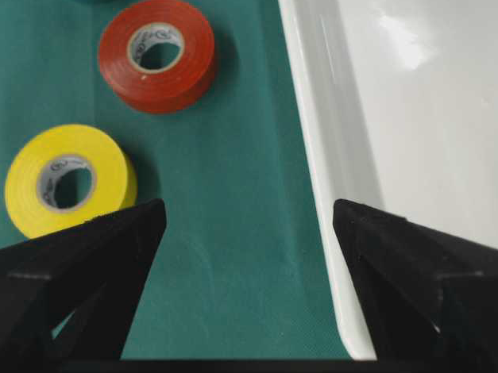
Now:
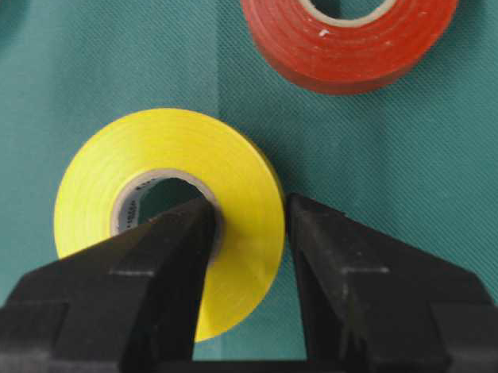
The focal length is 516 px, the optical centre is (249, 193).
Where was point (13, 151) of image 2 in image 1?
out of view
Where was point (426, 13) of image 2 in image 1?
[196, 62]
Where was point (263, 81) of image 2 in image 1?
[120, 111]
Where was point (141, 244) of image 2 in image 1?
on the gripper
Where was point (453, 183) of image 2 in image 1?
[229, 153]
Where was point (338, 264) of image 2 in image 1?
on the gripper
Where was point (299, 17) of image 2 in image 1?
[131, 70]
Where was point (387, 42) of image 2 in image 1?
[178, 78]
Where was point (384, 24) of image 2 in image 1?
[175, 69]
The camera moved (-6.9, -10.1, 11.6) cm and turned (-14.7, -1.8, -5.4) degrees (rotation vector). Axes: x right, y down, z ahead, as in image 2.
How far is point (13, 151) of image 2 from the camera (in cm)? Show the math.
Same point in image 1: out of view, so can't triangulate
Depth: about 20.4 cm
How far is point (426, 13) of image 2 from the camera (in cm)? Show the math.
Same point in image 1: (196, 62)
Lens distortion: small
Without the rotation = (196, 62) rotated by (14.7, 1.8, 5.4) degrees = (228, -96)
Shift in x = 228 - 426 = -198 px
Pixels from centre = 228 - 249 = -21 px
Depth = (focal length * move right - pixels from centre * move ahead) / shift = (516 * (-6.9) - (-21) * 11.6) / (-198) = (-3560.4 - (-243.6)) / (-198) = -3316.8 / (-198) = 16.8 cm
